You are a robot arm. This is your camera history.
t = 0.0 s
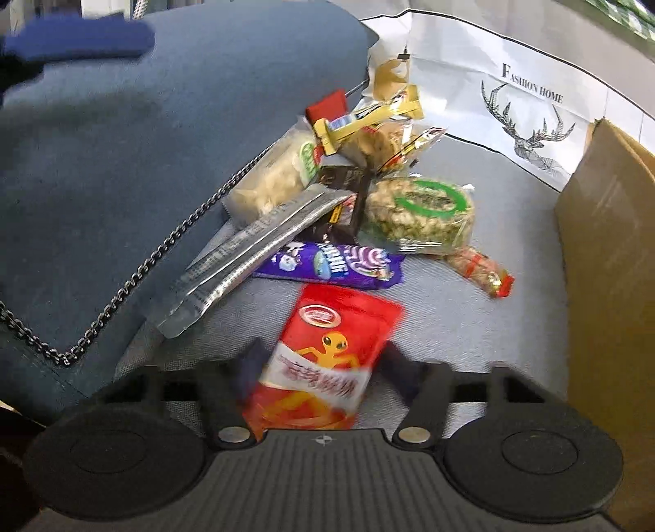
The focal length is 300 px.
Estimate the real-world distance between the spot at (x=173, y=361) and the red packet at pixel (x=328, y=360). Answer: 3.6 in
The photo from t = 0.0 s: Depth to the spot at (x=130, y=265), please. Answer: 5.8 in
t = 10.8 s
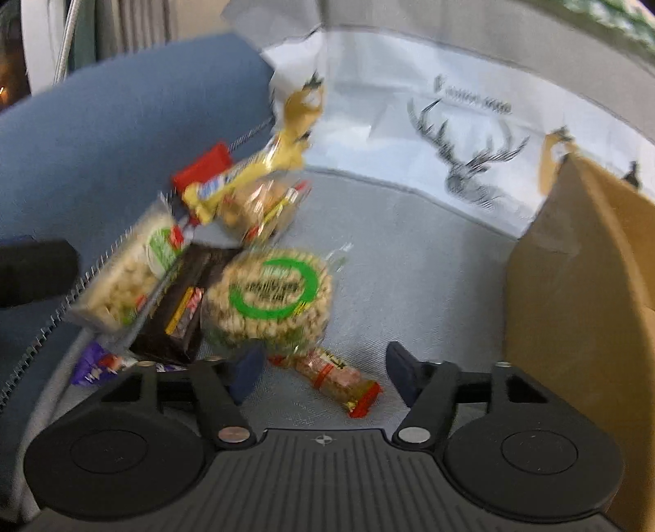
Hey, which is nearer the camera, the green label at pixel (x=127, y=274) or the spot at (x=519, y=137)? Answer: the green label at pixel (x=127, y=274)
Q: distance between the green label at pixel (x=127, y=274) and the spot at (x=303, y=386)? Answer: 5.9 in
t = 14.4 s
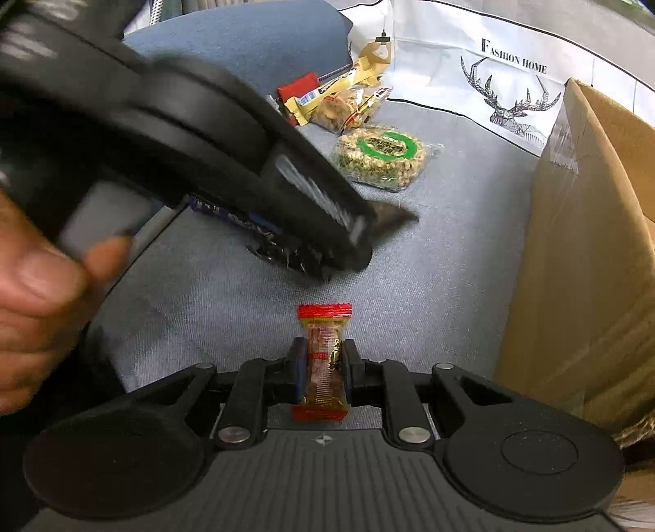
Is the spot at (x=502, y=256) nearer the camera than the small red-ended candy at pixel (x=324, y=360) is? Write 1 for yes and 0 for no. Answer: 0
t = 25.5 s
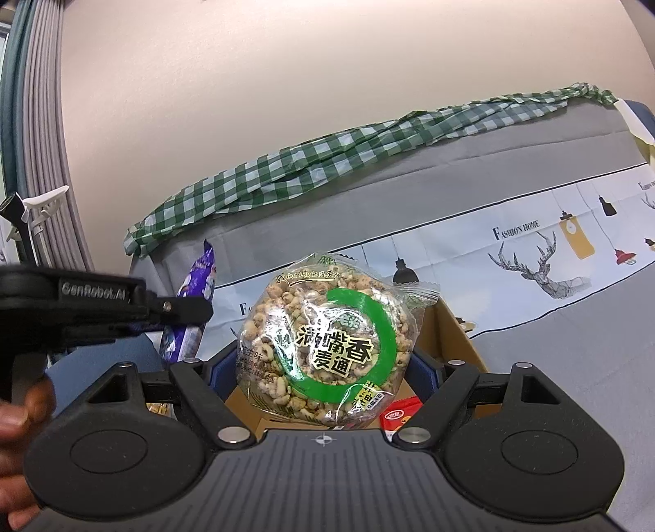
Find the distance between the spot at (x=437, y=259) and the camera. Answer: 24.8 in
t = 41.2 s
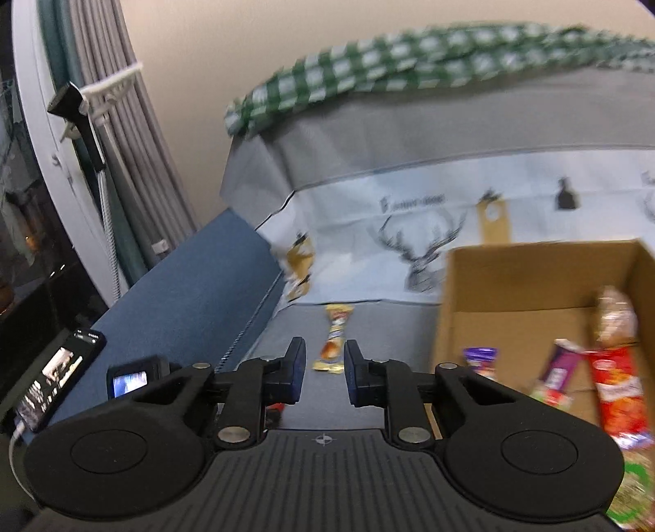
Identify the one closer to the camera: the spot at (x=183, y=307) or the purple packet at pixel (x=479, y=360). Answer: the purple packet at pixel (x=479, y=360)
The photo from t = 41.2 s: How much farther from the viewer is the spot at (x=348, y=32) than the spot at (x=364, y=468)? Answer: 20.8 in
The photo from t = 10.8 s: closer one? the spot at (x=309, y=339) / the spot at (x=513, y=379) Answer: the spot at (x=513, y=379)
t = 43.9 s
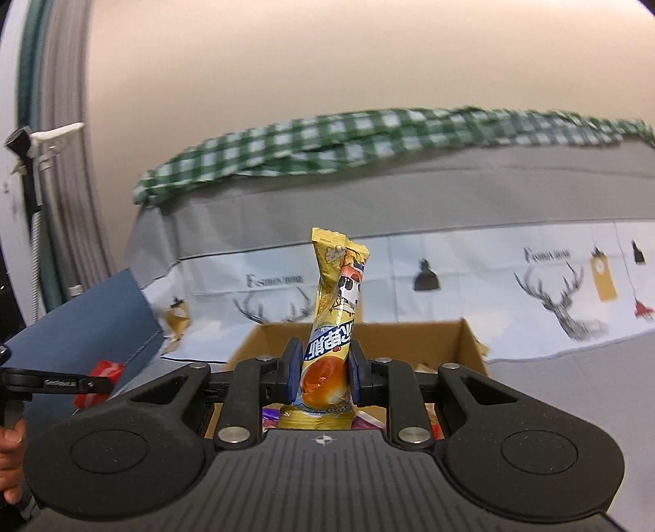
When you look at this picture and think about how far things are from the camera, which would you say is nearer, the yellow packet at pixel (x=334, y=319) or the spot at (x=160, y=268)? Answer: the yellow packet at pixel (x=334, y=319)
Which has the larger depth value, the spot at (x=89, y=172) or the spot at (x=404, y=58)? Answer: the spot at (x=89, y=172)
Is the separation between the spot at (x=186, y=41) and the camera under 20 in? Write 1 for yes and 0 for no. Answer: 0
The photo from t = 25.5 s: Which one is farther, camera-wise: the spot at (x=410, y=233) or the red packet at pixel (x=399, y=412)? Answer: the spot at (x=410, y=233)
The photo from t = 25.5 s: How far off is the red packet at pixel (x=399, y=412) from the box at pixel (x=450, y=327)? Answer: 4.5 in
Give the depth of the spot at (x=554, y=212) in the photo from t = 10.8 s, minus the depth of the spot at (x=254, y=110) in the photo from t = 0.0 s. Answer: -1.7 in
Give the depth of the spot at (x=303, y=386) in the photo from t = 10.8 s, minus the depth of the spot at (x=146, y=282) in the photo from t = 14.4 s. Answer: -1.2 in
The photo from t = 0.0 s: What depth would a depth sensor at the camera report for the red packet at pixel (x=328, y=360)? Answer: 5.3 in
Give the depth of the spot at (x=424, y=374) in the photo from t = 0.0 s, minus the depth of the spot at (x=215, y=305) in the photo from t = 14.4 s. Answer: -4.5 in
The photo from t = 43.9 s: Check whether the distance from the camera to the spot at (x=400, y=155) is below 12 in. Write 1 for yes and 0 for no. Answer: 0
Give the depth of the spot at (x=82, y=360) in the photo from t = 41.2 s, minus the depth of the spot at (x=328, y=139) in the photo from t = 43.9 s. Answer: -13.2 in
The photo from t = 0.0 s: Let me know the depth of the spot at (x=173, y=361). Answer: 6.1 in
